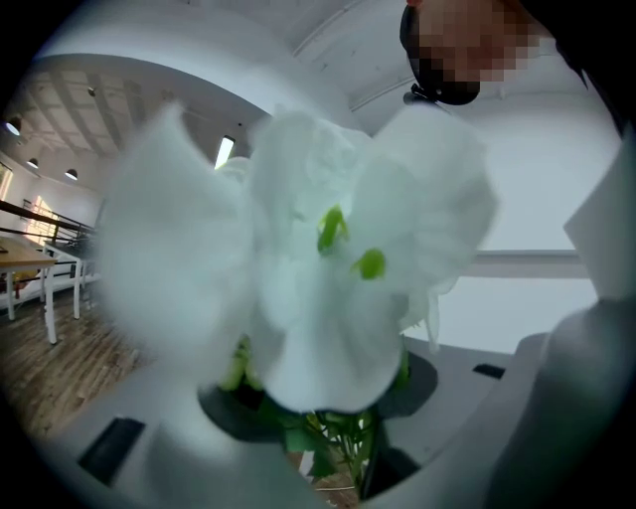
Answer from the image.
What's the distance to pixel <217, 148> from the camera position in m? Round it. 2.0 m
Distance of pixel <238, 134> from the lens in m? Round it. 1.8 m
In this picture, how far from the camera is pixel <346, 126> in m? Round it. 1.3 m
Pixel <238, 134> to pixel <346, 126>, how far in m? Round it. 1.7 m
